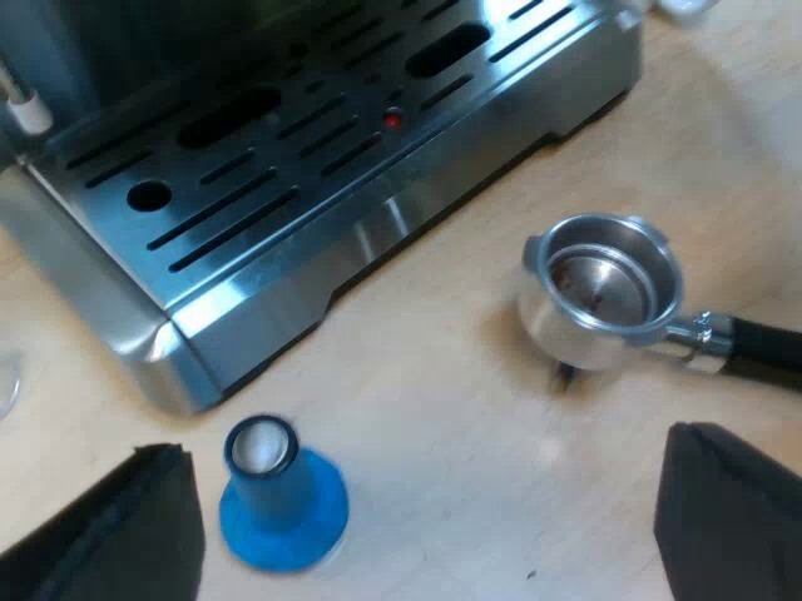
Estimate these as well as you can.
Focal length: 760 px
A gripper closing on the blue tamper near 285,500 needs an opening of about 4.8 centimetres.
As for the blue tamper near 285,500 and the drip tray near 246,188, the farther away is the drip tray.
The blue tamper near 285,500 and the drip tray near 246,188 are 14.3 centimetres apart.
